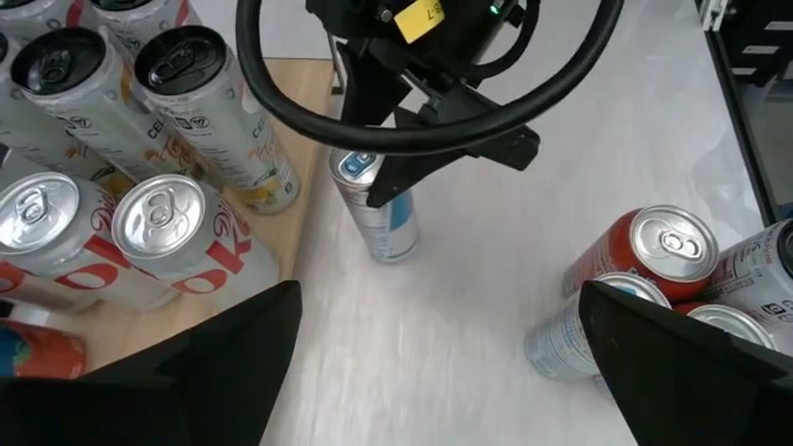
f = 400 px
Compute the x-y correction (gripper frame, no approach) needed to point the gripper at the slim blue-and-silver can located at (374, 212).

Aligning the claw with the slim blue-and-silver can located at (374, 212) in the gripper frame takes 1.1 inches to the left and 1.3 inches down.

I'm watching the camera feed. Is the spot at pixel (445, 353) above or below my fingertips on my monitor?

The spot at pixel (445, 353) appears below the fingertips in the image.

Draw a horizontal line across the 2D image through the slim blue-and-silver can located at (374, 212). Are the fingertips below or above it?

The fingertips appear below the slim blue-and-silver can located at (374, 212) in the 2D image.

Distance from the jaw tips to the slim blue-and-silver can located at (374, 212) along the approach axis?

Counting only the direction the gripper points, the slim blue-and-silver can located at (374, 212) is ahead of the jaw tips by 7.0 inches.

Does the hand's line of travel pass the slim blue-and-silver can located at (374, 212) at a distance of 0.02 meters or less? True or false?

False.

